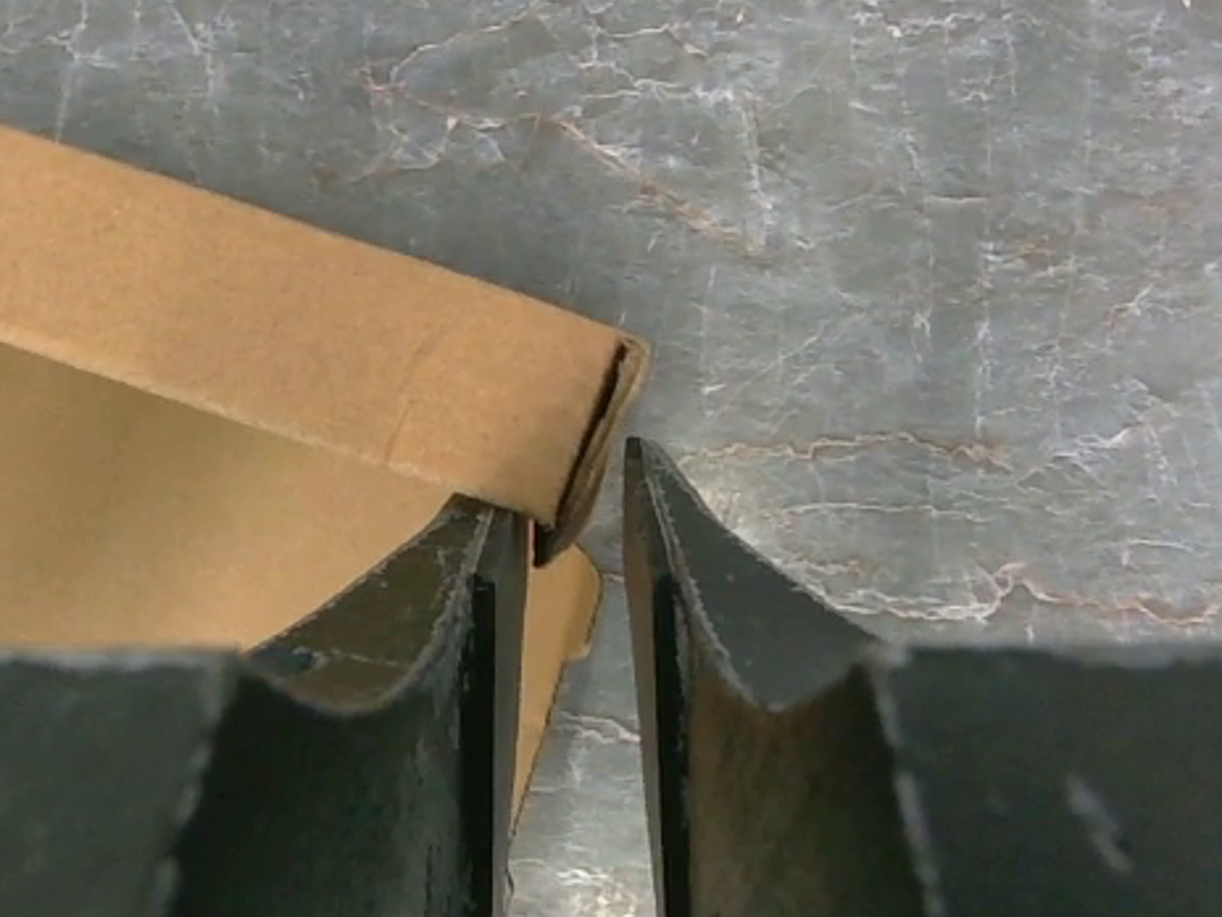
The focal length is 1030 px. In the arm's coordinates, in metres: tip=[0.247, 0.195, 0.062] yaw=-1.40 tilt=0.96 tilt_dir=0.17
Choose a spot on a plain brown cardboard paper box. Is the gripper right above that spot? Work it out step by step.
Plain brown cardboard paper box: pixel (127, 338)
Going straight down, the gripper lands at: (572, 467)
Gap right in the image ≈ -0.051 m
Gap up in the image ≈ 0.017 m
Image right, in the arm's axes = (cos(yaw), sin(yaw)) = (cos(-1.40), sin(-1.40)) = (0.170, -0.985)
Image up, in the arm's axes = (-sin(yaw), cos(yaw)) = (0.985, 0.170)
Move = gap right * image right + gap up * image up = -0.051 * (0.170, -0.985) + 0.017 * (0.985, 0.170) = (0.008, 0.053) m
Goal = tip + move = (0.247, 0.195) + (0.008, 0.053) = (0.255, 0.248) m
Length of the move = sqrt(0.008^2 + 0.053^2) = 0.054 m
Lined up (within 0.02 m)? 0.054 >= 0.02, so no
